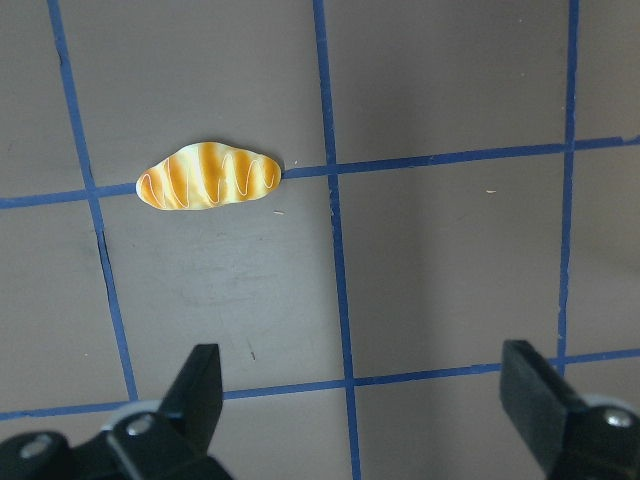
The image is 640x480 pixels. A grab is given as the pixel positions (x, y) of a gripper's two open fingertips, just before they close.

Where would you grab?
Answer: [[199, 131], [220, 214]]

